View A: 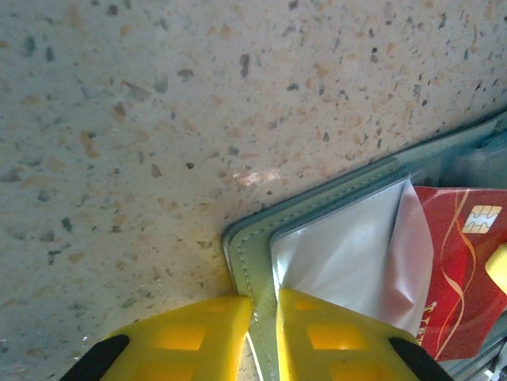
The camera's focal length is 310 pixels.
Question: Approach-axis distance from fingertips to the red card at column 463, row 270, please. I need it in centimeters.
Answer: approximately 1.5 cm

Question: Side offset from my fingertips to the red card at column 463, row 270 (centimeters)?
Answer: 7.1 cm to the right

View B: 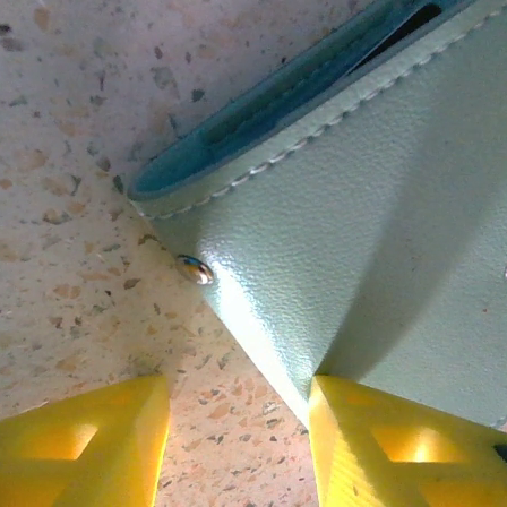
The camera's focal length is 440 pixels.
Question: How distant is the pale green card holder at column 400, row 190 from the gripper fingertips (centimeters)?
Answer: approximately 5.4 cm

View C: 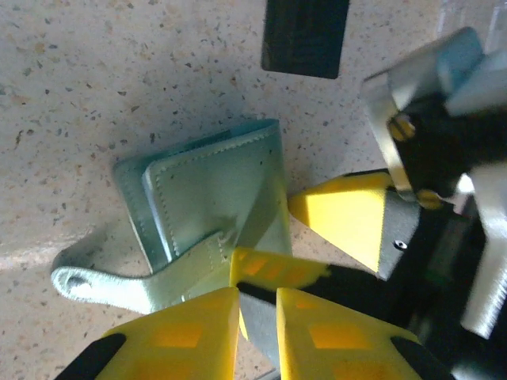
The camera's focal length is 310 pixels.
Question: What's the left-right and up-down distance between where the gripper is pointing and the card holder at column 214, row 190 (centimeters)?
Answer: 2.0 cm to the left and 0.9 cm up

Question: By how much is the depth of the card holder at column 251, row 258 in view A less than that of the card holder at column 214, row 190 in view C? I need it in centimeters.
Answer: 6.0 cm

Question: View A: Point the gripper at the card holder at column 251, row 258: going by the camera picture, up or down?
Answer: up

